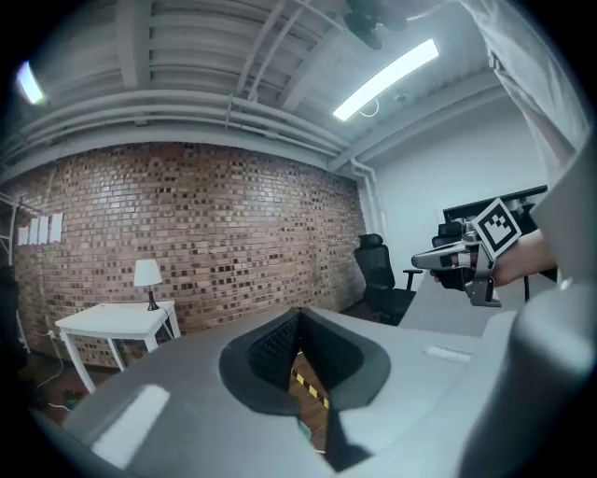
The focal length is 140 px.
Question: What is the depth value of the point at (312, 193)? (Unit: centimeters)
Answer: The depth is 194.5 centimeters.

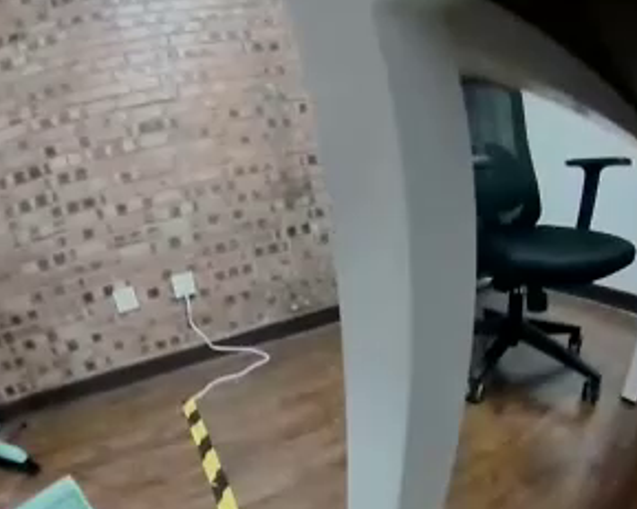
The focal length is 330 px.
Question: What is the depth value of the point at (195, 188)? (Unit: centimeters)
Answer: The depth is 133.0 centimeters.

